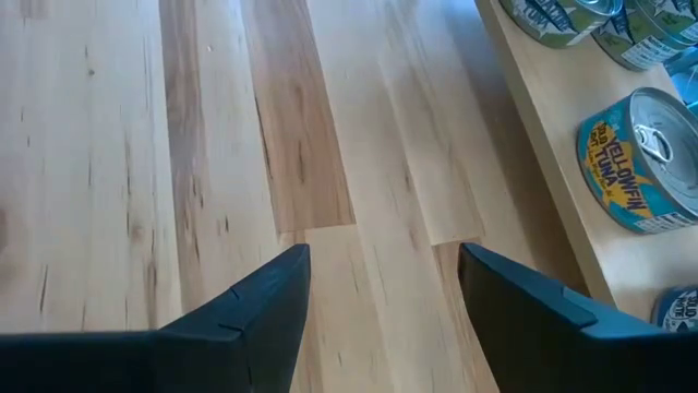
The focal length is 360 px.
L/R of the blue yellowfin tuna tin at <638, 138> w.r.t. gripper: right
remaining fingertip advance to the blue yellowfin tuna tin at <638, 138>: 10 centimeters
